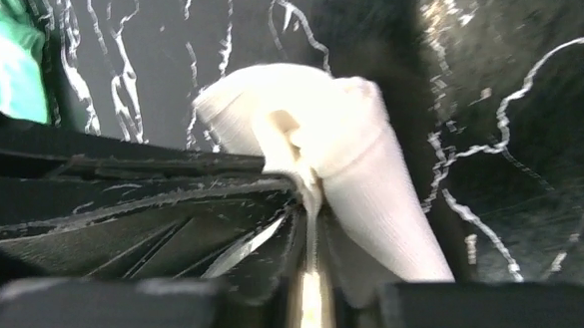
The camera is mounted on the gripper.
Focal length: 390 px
Left/right offset of the green-and-white mottled cloth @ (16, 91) with respect to the end effector (millimetres)? Say it as you would aloud. -> Two hundred eight millimetres to the left
What advance is still needed to bring the fingertips level with the green-and-white mottled cloth (millimetres)? Say it as you would aloud. -> One hundred thirty-five millimetres
